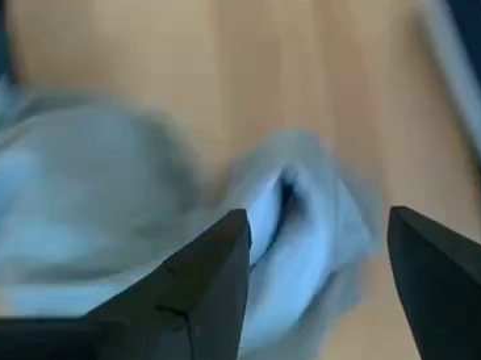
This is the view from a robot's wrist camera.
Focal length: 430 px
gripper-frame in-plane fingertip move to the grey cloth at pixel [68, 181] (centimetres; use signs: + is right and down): -15, 6
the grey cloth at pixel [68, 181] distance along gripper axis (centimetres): 18
